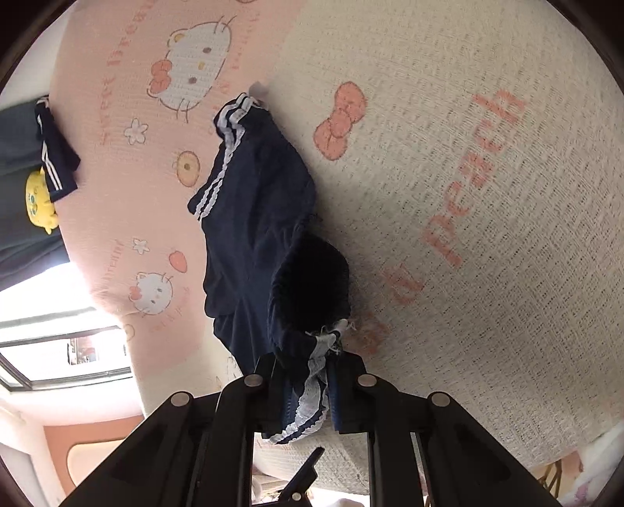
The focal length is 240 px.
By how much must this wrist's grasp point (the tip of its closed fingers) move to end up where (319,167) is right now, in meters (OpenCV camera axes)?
(0.004, -0.099, 0.012)

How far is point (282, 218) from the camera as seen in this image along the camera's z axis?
155 mm

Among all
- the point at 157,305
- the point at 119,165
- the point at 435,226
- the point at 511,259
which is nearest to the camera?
the point at 511,259

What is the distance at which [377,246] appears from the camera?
114 millimetres

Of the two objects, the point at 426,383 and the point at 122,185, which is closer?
the point at 426,383

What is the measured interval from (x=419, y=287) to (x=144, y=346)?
2.286 feet

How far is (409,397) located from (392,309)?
0.158 feet

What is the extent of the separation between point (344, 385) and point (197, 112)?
0.403 metres

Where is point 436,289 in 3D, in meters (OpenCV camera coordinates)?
(0.052, 0.009, 0.091)

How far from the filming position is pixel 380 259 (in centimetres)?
11.4

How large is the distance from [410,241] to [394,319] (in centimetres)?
3.8

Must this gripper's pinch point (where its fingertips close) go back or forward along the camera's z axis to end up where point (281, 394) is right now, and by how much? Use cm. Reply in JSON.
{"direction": "back", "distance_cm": 5.4}

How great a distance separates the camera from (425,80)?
0.075 m

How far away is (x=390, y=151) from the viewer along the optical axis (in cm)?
10.1

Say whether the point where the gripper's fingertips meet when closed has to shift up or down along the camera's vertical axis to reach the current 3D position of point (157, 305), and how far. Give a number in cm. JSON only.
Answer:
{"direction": "down", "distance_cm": 7.1}

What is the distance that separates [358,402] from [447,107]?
4.67 inches

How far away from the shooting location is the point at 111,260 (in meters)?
0.465

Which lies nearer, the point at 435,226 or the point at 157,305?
the point at 435,226

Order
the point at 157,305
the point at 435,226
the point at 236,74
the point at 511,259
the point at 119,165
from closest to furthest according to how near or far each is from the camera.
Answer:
the point at 511,259 < the point at 435,226 < the point at 236,74 < the point at 119,165 < the point at 157,305

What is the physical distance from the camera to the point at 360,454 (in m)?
0.135

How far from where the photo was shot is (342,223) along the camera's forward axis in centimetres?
13.1

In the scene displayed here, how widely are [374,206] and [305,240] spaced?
0.141ft

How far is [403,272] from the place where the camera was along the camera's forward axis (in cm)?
10.4

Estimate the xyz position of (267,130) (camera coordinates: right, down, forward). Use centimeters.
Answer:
(-3.6, -11.3, 17.3)

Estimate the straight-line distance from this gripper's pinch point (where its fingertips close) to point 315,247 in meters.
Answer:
0.048

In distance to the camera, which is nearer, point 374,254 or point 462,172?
point 462,172

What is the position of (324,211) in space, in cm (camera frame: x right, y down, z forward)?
(0.8, -3.4, 14.1)
